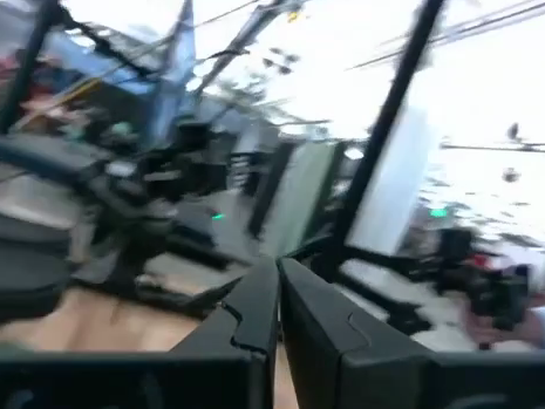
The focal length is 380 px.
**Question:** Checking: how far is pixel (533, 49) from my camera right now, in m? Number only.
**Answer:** 3.970

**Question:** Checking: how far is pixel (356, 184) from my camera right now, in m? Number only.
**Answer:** 0.730

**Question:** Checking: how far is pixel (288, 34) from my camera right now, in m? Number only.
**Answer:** 3.801

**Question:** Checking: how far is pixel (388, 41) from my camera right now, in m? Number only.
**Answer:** 3.889

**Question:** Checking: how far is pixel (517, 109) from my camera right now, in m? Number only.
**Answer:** 4.107

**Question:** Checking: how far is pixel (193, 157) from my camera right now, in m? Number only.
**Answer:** 0.530

